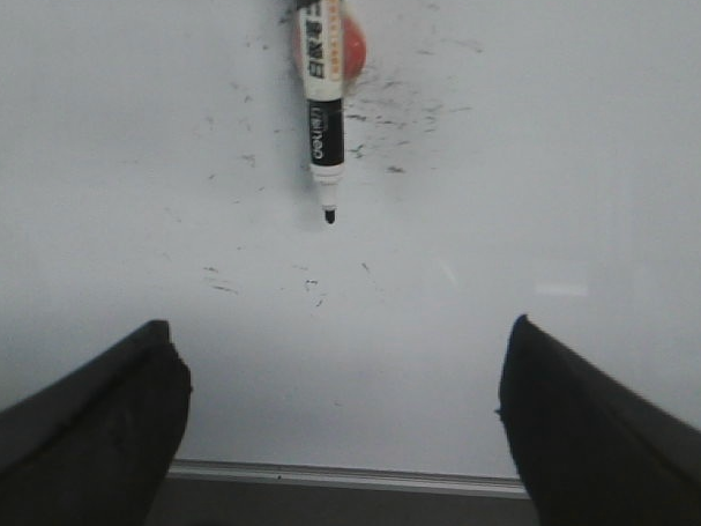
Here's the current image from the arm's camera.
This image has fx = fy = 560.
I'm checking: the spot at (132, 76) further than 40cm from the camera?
No.

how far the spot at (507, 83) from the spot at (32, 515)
Around 22.7cm.

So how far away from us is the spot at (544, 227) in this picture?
Around 27.6cm.

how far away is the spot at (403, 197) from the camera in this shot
Around 26.9cm.

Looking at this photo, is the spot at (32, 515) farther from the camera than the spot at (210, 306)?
No.

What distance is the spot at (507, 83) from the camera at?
Around 23.9cm.

